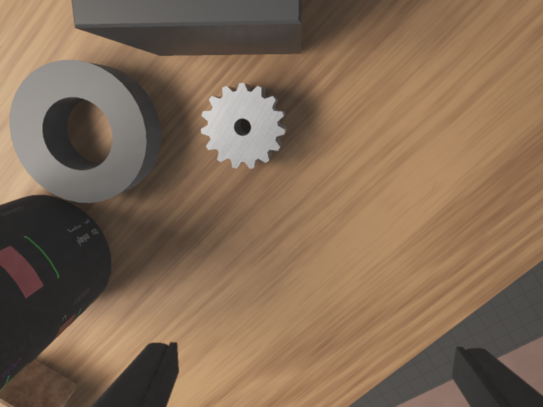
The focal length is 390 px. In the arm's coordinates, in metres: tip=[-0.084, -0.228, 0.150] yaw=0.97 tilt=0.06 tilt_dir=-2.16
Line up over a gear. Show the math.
Gear: pixel (232, 131)
Where the gripper would land: (308, 224)
Offset right in the picture ≈ -0.034 m
Offset up in the picture ≈ 0.047 m
Picture right, in the arm's axes = (cos(yaw), sin(yaw)) = (cos(0.97), sin(0.97)) = (0.565, 0.825)
Picture up, in the arm's axes = (-sin(yaw), cos(yaw)) = (-0.825, 0.565)
Move = offset right · picture right + offset up · picture up = -0.034 · (0.565, 0.825) + 0.047 · (-0.825, 0.565) = (-0.058, -0.001) m
New position = tip + move = (-0.084, -0.228) + (-0.058, -0.001) = (-0.142, -0.229) m
Distance to move = √((-0.058)² + (-0.001)²) = 0.058 m
Lined up before moving (within 0.02 m)? 0.058 ≥ 0.02, so no
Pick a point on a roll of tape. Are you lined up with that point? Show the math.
Roll of tape: pixel (53, 145)
Where the gripper would land: (308, 224)
Offset right in the picture ≈ -0.119 m
Offset up in the picture ≈ 0.039 m
Picture right, in the arm's axes = (cos(yaw), sin(yaw)) = (cos(0.97), sin(0.97)) = (0.565, 0.825)
Picture up, in the arm's axes = (-sin(yaw), cos(yaw)) = (-0.825, 0.565)
Move = offset right · picture right + offset up · picture up = -0.119 · (0.565, 0.825) + 0.039 · (-0.825, 0.565) = (-0.099, -0.076) m
New position = tip + move = (-0.084, -0.228) + (-0.099, -0.076) = (-0.183, -0.304) m
Distance to move = √((-0.099)² + (-0.076)²) = 0.125 m
Lined up (within 0.02 m)? 0.125 ≥ 0.02, so no
